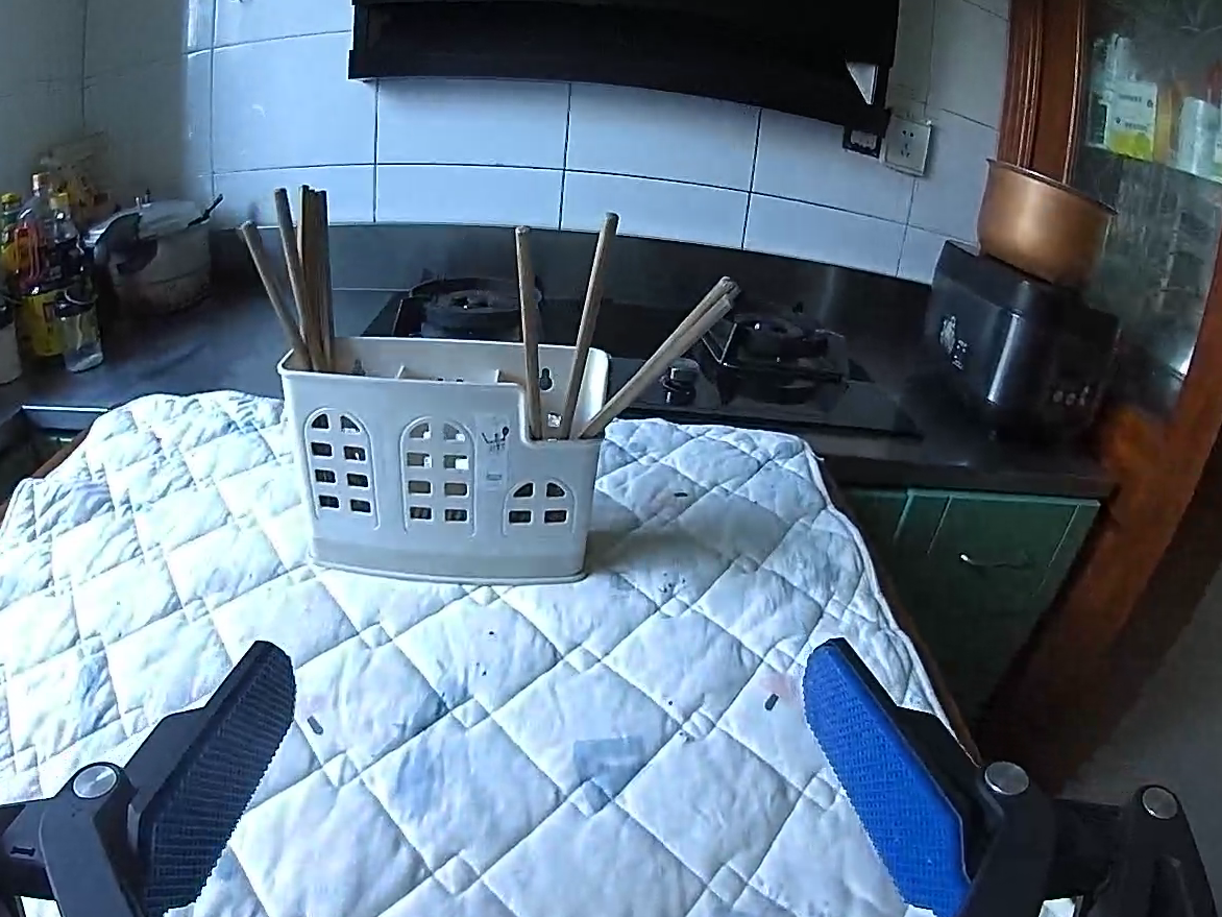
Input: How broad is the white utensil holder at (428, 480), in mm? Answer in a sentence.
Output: Side to side, the width of the white utensil holder at (428, 480) is about 184 mm.
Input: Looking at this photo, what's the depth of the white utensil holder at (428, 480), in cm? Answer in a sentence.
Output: Seen from the camera, the white utensil holder at (428, 480) lies at a depth of 38.2 cm.
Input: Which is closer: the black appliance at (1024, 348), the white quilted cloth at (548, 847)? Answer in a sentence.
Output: Out of the black appliance at (1024, 348) and the white quilted cloth at (548, 847), closest to the camera is the white quilted cloth.
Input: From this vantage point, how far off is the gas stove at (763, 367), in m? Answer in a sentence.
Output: From where the picture was taken, the gas stove at (763, 367) is about 0.840 m away.
